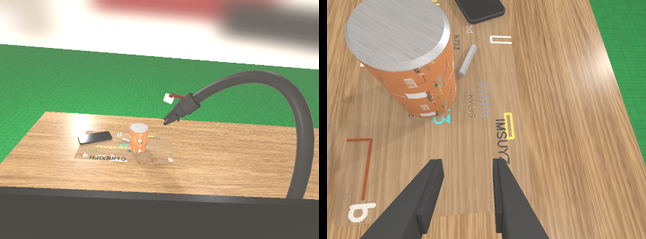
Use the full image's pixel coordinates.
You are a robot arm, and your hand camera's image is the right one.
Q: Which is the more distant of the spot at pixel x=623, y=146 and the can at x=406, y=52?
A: spot at pixel x=623, y=146
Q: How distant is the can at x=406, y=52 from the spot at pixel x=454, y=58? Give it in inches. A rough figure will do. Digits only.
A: 5
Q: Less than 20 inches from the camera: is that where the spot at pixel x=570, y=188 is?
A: yep
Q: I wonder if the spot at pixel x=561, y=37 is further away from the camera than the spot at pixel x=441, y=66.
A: yep
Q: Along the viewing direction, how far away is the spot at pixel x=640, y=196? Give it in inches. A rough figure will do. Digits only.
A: 9
